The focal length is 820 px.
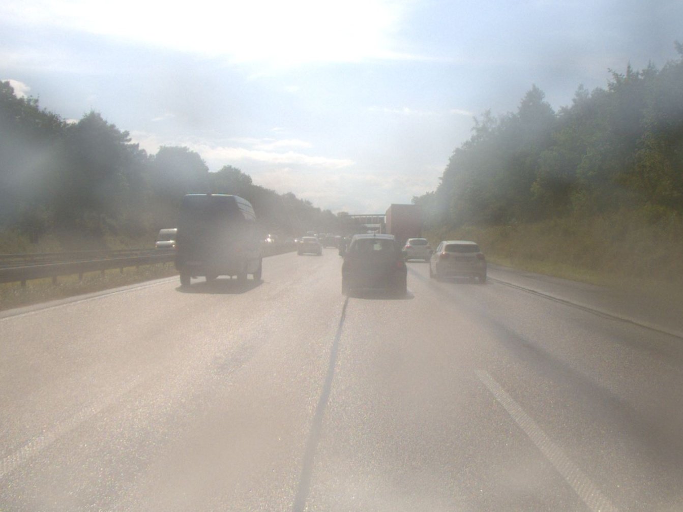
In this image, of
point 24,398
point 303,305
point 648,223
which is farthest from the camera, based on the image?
point 648,223

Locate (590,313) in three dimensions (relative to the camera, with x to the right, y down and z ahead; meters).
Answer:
(5.13, 1.13, 16.71)

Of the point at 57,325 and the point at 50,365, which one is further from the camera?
the point at 57,325

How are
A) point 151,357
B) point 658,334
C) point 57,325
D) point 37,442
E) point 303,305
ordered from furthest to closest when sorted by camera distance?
point 303,305
point 57,325
point 658,334
point 151,357
point 37,442

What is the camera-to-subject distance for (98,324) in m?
14.1

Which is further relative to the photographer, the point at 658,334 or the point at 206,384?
the point at 658,334

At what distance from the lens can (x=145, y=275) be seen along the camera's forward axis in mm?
28252

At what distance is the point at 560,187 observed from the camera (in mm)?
69272

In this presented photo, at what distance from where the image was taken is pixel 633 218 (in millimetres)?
42893

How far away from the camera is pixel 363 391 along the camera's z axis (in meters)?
8.08

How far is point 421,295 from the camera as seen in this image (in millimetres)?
21424

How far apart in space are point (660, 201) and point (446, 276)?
23.1 meters

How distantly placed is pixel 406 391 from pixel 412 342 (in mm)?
3884

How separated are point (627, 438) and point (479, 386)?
89.6 inches

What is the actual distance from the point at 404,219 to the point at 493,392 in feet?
196

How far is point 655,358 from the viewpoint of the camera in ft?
34.2

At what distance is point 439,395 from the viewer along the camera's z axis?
7.99 m

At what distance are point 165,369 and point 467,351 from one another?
3953 mm

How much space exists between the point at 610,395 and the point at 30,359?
21.8 ft

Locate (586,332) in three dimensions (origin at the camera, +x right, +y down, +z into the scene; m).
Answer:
(3.94, 1.18, 13.06)

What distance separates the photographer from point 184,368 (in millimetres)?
9370

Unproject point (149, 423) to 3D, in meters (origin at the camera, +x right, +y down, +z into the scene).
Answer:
(-1.54, 1.28, 6.72)

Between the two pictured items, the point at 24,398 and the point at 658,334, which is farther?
the point at 658,334
